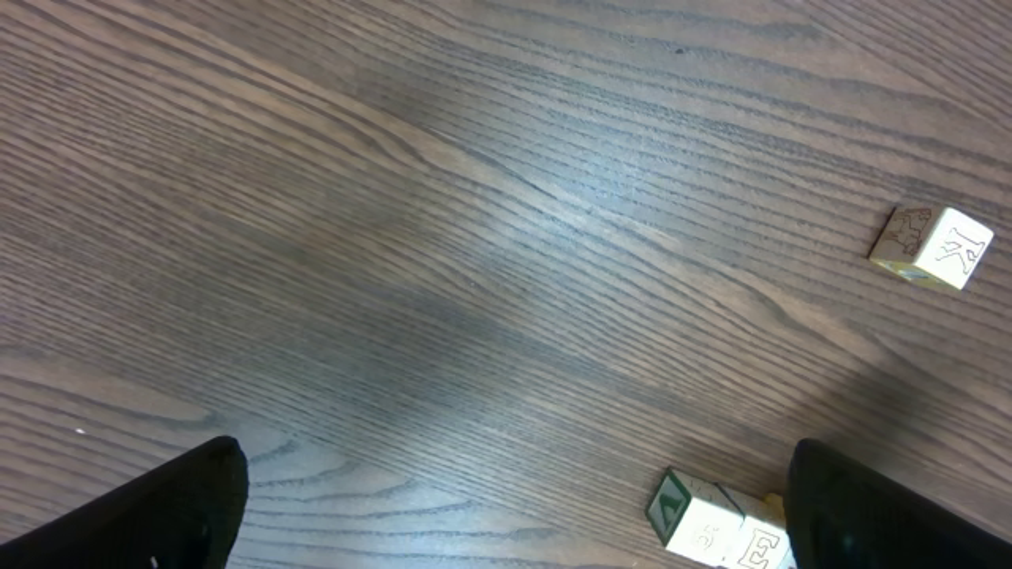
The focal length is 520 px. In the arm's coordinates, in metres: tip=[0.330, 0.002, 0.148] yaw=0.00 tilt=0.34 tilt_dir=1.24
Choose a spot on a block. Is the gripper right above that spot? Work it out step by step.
Block: at (933, 242)
Going straight down, the gripper lands at: (470, 311)
Error right in the image: about 0.213 m
Error up in the image: about 0.037 m
Image right, in the arm's axes = (cos(yaw), sin(yaw)) = (cos(0.00), sin(0.00)) = (1.000, 0.000)
Image up, in the arm's axes = (-sin(yaw), cos(yaw)) = (0.000, 1.000)
Move = error right * image right + error up * image up = 0.213 * (1.000, 0.000) + 0.037 * (0.000, 1.000) = (0.213, 0.037) m
Target = tip + move = (0.330, 0.002) + (0.213, 0.037) = (0.543, 0.039) m
Length of the move = sqrt(0.213^2 + 0.037^2) = 0.216 m
Lined up (within 0.02 m)? 0.216 >= 0.02, so no
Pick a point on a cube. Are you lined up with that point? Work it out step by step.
Cube: at (761, 547)
Going straight down, the gripper lands at: (470, 311)
Error right in the image: about 0.142 m
Error up in the image: about -0.114 m
Image right, in the arm's axes = (cos(yaw), sin(yaw)) = (cos(0.00), sin(0.00)) = (1.000, 0.000)
Image up, in the arm's axes = (-sin(yaw), cos(yaw)) = (0.000, 1.000)
Move = error right * image right + error up * image up = 0.142 * (1.000, 0.000) + (-0.114) * (0.000, 1.000) = (0.142, -0.114) m
Target = tip + move = (0.330, 0.002) + (0.142, -0.114) = (0.472, -0.112) m
Length of the move = sqrt(0.142^2 + (-0.114)^2) = 0.182 m
Lined up (within 0.02 m)? 0.182 >= 0.02, so no
